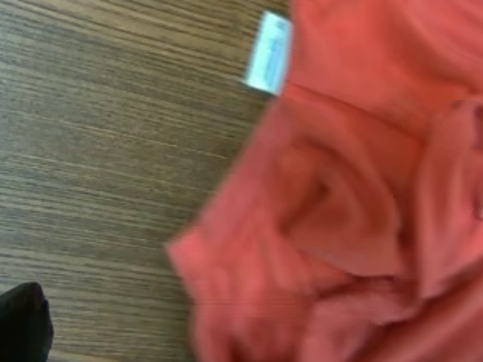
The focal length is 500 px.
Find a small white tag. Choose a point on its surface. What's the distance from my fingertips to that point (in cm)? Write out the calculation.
Where the fingertips would meet: at (290, 309), depth ≈ 9.5 cm
Small white tag: at (269, 56), depth ≈ 21.5 cm
Forward = object depth - fingertip depth = 21.5 - 9.5 = 12.0 cm
Right of the fingertips ≈ -1.0 cm
Down from the fingertips ≈ -6.6 cm
Straight-line distance = sqrt(forward^2 + right^2 + down^2) = sqrt(12.0^2 + (-1.0)^2 + (-6.6)^2) = 13.7 cm
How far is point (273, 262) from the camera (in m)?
0.207
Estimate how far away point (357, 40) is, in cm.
22.2
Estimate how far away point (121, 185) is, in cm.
19.5
